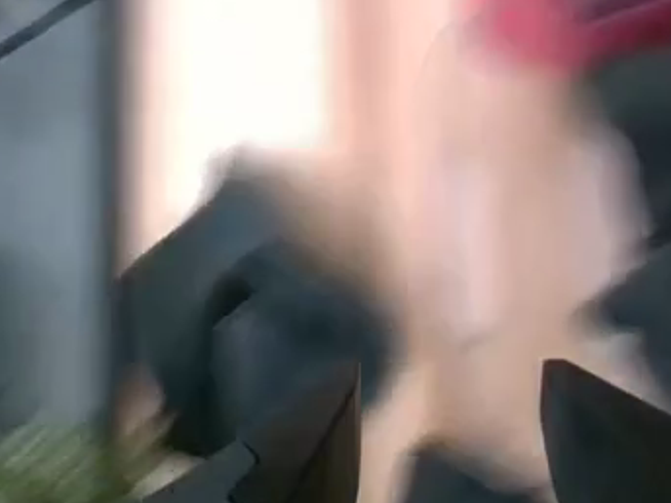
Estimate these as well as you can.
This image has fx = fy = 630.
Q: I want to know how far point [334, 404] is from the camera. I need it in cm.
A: 8.6 centimeters
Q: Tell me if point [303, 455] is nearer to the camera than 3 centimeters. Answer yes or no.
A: No
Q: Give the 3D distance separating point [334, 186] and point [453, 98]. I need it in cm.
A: 9.8 centimeters
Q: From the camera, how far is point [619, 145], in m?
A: 0.252 meters
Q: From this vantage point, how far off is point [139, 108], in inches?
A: 23.3 inches
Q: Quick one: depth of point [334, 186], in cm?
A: 42.2 centimeters
